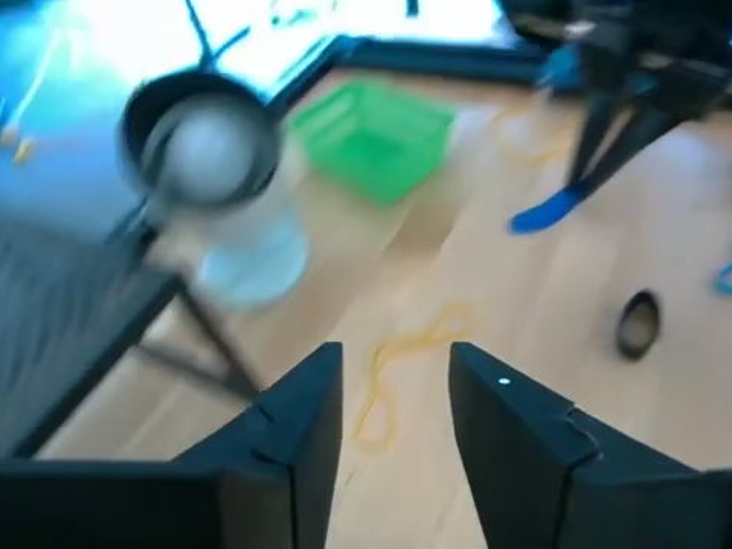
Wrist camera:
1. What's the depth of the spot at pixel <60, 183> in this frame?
Its depth is about 2252 mm.
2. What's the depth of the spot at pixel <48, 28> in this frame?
Its depth is about 3574 mm.
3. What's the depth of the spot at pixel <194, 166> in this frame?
Its depth is about 335 mm.
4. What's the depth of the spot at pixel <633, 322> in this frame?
Its depth is about 372 mm.
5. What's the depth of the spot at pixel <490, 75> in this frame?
Its depth is about 623 mm.
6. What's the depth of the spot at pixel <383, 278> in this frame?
Its depth is about 441 mm.
